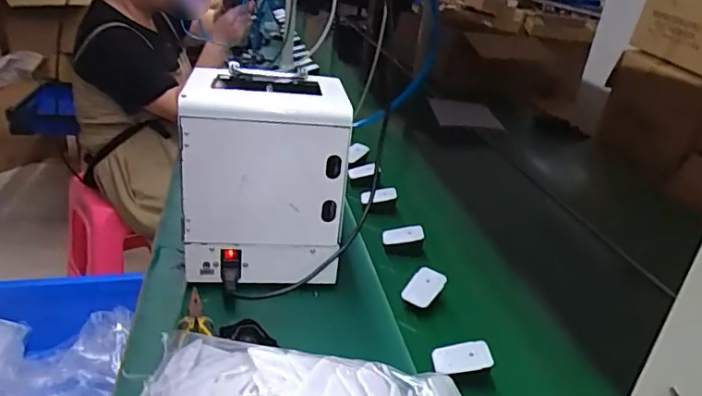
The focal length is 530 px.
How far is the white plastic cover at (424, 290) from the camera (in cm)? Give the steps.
Edge pixels: (436, 271), (411, 305)
Real size ≈ 6.1 cm
Apparent size = sqrt((436 - 411)^2 + (305 - 271)^2) = 42 px
Distance from the camera = focal length * real size / apparent size = 530 * 6.1 / 42 = 77.0 cm
